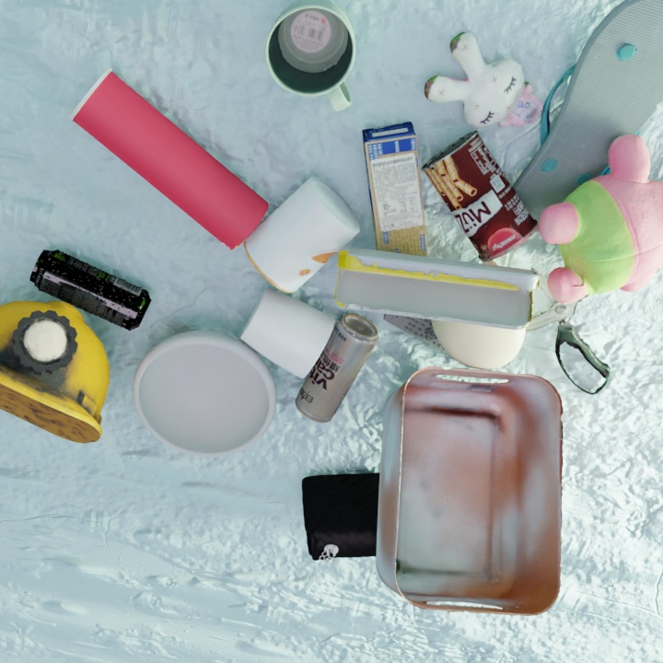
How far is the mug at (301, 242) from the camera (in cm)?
93.4
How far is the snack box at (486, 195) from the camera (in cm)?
89.3
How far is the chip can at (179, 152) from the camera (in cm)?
90.9
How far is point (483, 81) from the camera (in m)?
0.846
